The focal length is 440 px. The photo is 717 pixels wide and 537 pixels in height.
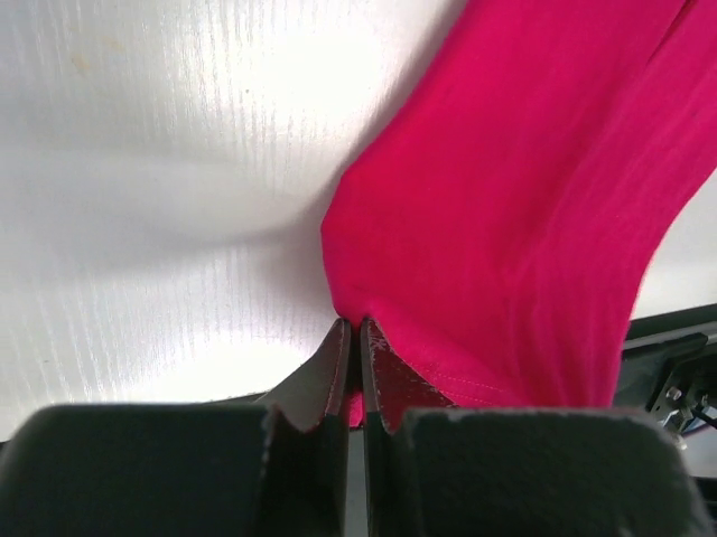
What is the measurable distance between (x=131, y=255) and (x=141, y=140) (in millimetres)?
42

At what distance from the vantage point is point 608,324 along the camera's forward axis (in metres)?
0.304

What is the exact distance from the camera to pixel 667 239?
30.2 centimetres

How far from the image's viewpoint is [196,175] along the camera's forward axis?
15.7 cm

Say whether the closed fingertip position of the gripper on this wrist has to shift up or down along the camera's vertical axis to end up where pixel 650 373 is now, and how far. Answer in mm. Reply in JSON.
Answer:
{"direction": "down", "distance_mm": 71}

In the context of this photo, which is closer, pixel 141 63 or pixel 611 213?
pixel 141 63

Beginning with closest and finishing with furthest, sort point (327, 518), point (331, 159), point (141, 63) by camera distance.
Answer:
1. point (327, 518)
2. point (141, 63)
3. point (331, 159)

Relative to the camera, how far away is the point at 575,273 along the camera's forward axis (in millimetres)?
269

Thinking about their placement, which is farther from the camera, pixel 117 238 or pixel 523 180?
pixel 523 180

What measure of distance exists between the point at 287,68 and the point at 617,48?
0.492ft

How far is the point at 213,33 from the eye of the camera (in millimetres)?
141

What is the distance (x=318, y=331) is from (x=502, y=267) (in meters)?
0.104

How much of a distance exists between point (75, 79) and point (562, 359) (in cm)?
29.9

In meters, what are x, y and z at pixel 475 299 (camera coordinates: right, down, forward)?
(0.063, 0.014, 0.237)

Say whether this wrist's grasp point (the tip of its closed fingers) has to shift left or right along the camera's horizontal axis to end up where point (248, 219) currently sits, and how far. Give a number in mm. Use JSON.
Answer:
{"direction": "left", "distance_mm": 42}

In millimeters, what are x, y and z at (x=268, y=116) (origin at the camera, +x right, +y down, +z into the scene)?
(-33, -56, 159)

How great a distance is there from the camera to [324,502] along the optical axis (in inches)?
2.47

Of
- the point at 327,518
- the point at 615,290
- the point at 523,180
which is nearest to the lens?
the point at 327,518

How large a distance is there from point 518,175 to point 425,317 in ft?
0.274

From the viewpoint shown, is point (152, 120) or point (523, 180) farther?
point (523, 180)

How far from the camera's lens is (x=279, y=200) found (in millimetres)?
174

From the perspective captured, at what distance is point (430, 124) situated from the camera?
181 millimetres

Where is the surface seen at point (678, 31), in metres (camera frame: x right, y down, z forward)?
(0.149, -0.112, 0.205)

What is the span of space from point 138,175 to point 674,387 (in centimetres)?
46.7

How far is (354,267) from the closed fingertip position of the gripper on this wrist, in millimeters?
52

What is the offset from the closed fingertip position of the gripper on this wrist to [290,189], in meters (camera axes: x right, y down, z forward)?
(-0.025, -0.050, 0.025)

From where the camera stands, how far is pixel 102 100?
13.6 centimetres
